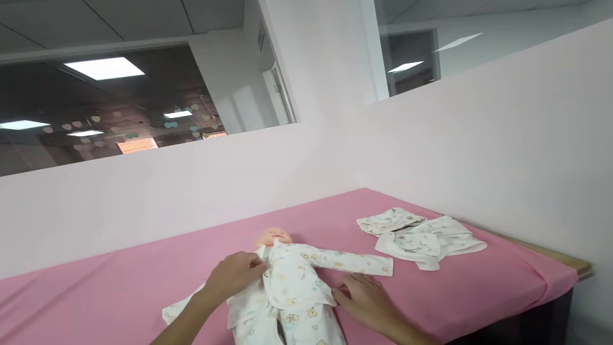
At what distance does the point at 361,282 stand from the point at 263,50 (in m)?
2.167

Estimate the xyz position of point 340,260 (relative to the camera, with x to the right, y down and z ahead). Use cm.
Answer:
(7.7, 26.8, 49.4)

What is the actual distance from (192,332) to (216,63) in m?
2.518

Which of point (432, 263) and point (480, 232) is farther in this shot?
point (480, 232)

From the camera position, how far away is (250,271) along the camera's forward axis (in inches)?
14.57

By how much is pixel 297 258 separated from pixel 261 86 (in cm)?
212.9

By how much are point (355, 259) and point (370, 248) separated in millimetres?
108

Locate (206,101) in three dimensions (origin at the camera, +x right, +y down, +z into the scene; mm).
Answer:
(-1995, -1860, 4474)

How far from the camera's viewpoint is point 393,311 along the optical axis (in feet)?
1.093

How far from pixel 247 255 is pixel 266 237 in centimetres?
16.7

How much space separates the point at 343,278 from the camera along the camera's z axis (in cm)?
41.0

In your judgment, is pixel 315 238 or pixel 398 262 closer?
pixel 398 262

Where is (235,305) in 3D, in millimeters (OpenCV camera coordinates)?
(-122, 307, 357)

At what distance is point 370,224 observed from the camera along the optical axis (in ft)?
2.097

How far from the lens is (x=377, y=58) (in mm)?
850

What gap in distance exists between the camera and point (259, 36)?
69.85 inches

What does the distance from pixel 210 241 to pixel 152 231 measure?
41.8 cm

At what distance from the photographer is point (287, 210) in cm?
98.2

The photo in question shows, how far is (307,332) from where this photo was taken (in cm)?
29.7

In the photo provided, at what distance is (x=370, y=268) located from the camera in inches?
18.75
